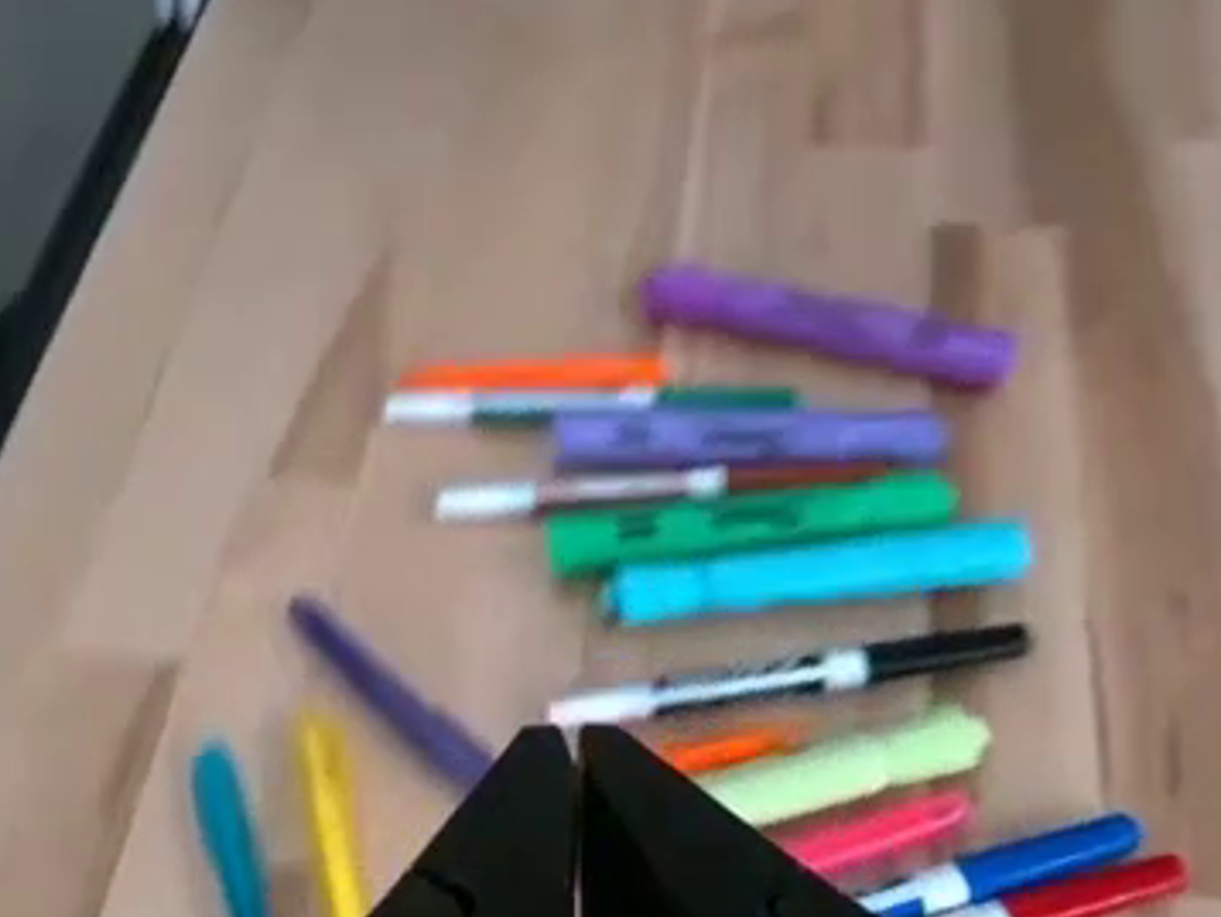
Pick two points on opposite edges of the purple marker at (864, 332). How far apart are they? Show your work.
Physical size ~ 12.0 cm
Opposite edges: (645, 286), (1010, 363)
Size in the image = sqrt((1010 - 645)**2 + (363 - 286)**2) = 373 px
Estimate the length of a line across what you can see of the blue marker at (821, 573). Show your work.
Physical size ~ 12.4 cm
Opposite edges: (602, 601), (1030, 547)
Size in the image = sqrt((1030 - 602)**2 + (601 - 547)**2) = 431 px
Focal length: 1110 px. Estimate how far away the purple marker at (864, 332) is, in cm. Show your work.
Distance from the camera = focal length * physical size / size in the image = 1110 * 12.0 / 373 = 35.7 cm
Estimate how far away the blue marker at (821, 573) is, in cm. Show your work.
Distance from the camera = focal length * physical size / size in the image = 1110 * 12.4 / 431 = 31.9 cm
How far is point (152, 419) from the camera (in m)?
0.40
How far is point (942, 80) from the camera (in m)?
0.44
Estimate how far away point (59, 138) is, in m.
0.49
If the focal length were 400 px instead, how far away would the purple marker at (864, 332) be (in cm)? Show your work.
Distance from the camera = focal length * physical size / size in the image = 400 * 12.0 / 373 = 12.9 cm
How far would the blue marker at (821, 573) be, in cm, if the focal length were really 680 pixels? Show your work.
Distance from the camera = focal length * physical size / size in the image = 680 * 12.4 / 431 = 19.6 cm
